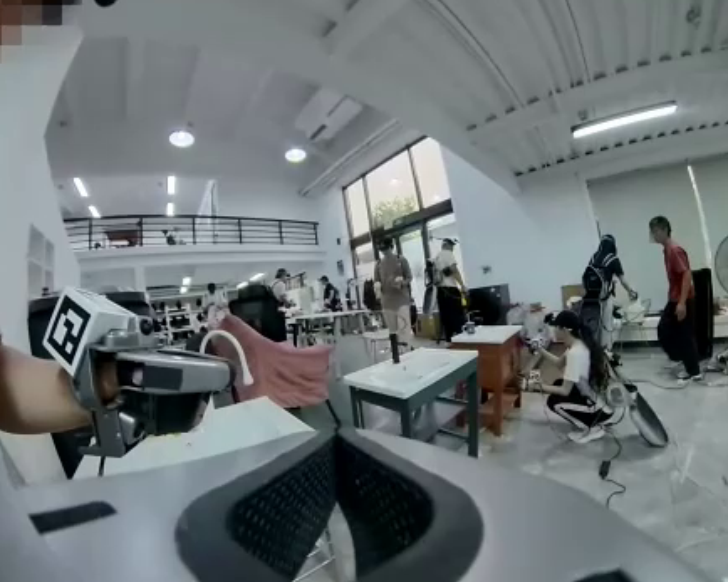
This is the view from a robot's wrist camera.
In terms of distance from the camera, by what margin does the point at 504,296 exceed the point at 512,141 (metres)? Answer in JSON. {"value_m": 0.94}
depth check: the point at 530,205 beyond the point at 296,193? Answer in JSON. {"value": false}
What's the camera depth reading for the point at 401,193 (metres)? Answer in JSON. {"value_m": 6.00}
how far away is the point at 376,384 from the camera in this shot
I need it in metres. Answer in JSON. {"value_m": 1.10}
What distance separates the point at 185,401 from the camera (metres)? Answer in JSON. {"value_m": 0.21}
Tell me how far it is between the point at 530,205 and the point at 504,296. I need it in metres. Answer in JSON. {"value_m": 1.64}
